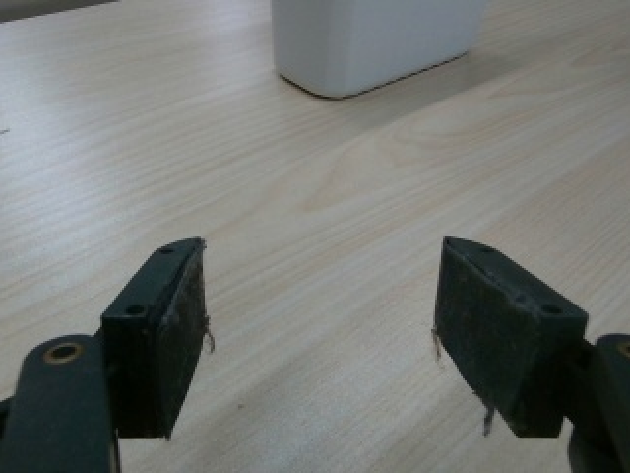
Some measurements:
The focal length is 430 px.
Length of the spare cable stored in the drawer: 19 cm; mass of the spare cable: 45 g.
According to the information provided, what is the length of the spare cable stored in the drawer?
The length of the spare cable stored in the drawer is 19 cm.

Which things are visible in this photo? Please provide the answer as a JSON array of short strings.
["two black gripper fingers", "light wood-grain surface", "lower part of a pale grey or white container-like object"]

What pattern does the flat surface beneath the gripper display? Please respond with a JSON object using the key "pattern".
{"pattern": "wood grain"}

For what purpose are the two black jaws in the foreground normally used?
They are normally used to grasp and hold objects.

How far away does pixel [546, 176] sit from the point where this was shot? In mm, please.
216mm.

